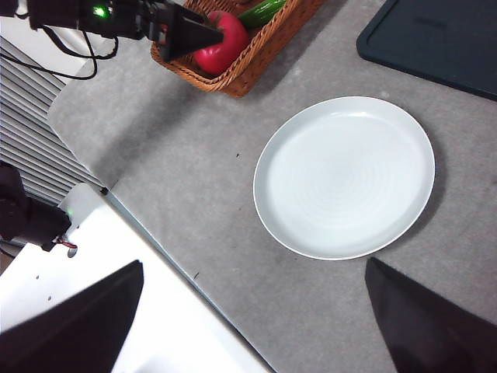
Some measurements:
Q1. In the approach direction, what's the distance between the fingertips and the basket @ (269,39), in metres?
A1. ~0.388 metres

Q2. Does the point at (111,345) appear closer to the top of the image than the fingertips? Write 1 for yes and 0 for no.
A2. 0

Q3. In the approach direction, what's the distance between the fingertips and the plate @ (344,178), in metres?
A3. ~0.243 metres

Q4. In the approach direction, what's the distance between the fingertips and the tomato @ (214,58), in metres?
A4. ~0.401 metres

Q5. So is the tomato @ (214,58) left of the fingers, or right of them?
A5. left

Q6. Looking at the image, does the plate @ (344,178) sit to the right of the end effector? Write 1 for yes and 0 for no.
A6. 1

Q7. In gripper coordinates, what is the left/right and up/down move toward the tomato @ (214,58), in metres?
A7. left: 0.054 metres and up: 0.060 metres

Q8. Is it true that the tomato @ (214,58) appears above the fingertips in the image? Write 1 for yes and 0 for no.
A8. 1

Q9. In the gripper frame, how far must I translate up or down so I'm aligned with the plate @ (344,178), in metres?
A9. down: 0.055 metres

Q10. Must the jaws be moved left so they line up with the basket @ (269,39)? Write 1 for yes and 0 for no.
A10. 0

